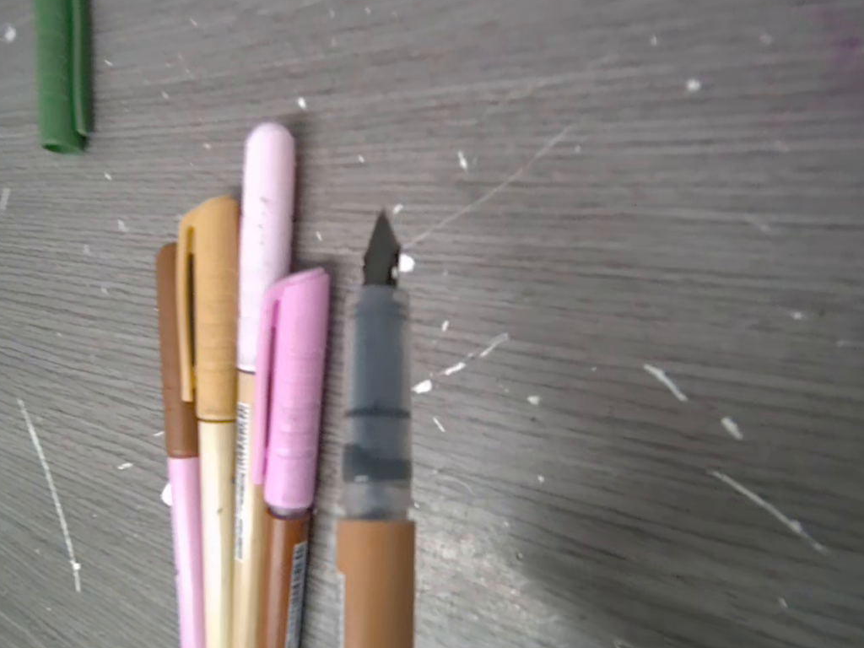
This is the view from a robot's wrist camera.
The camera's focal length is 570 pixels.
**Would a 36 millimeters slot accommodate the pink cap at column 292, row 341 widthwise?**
Yes.

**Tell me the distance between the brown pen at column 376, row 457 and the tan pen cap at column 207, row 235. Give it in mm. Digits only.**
99

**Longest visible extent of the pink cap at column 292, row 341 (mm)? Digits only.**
56

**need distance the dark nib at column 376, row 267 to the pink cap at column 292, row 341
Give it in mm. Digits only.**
57

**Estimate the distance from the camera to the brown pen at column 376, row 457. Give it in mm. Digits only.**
79

